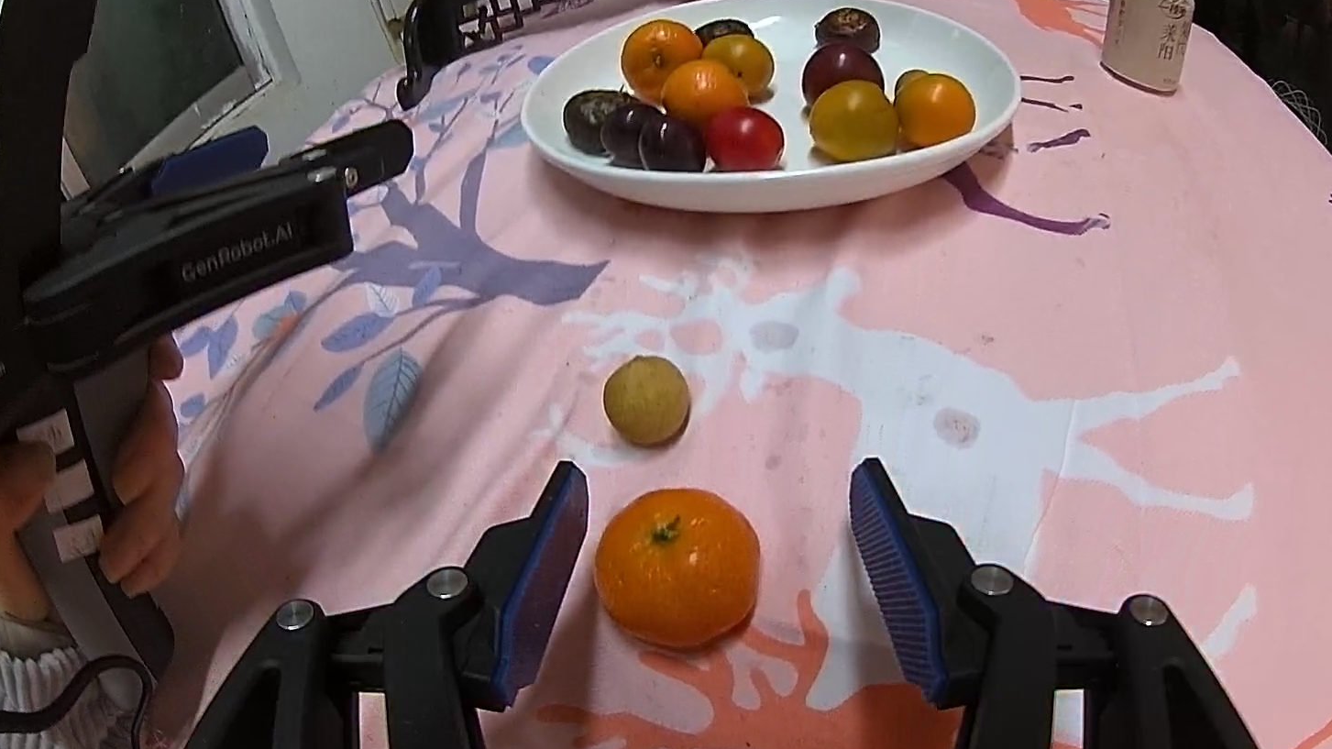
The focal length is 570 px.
**Question:** the small tan fruit how wide
[metres] Use a full sentence.
**Answer:** The small tan fruit measures 0.026 metres across.

**Question:** Nearer to camera: the drink can, or the loose orange? Use a full sentence.
**Answer:** Between the drink can and the loose orange, the lens is nearest to the loose orange.

**Question:** Length of the straight line joining the drink can at (1149, 25) and the small tan fruit at (646, 401) in metres? Use a full sentence.
**Answer:** Going straight from the drink can to the small tan fruit covers 0.390 metres.

**Question:** What's the z-distance of the small tan fruit from the camera in metres? Use a full sentence.
**Answer:** The distance from the camera to the small tan fruit comes out to 0.153 metres.

